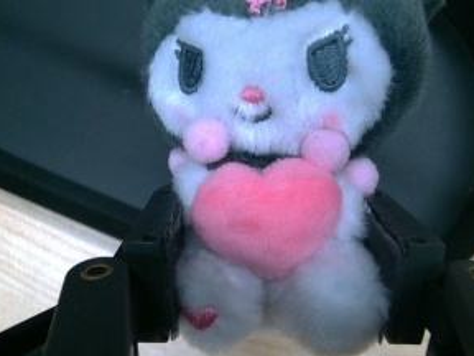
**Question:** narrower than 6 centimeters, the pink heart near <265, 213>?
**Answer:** yes

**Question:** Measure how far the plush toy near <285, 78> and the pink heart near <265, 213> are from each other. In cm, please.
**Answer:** approximately 2.5 centimeters

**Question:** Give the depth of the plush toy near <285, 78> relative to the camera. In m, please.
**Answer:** approximately 0.066 meters

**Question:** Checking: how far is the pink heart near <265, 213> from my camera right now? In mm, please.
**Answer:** approximately 66 millimeters

